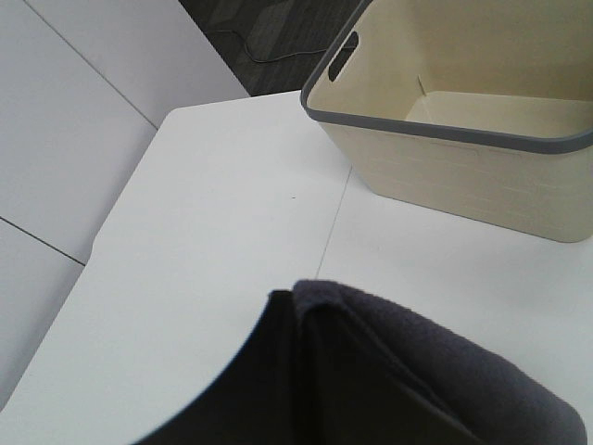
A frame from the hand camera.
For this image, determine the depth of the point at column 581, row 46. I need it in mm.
About 565 millimetres.
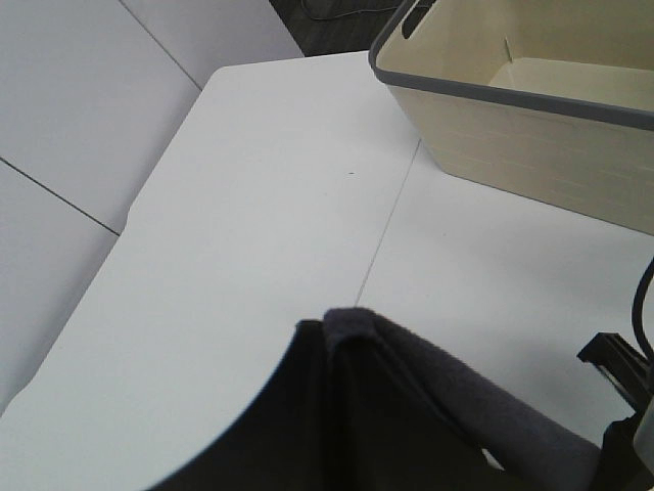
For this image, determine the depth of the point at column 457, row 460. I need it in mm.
About 65 millimetres.
